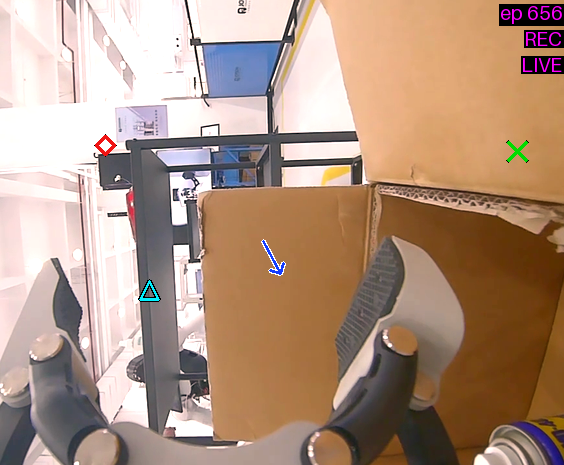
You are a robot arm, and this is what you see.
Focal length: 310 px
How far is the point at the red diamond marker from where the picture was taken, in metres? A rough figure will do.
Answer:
Its depth is about 3.71 m.
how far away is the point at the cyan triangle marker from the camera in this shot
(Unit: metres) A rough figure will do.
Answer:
Looks like 0.72 m.
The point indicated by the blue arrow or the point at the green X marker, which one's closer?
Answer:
The point at the green X marker is nearer.
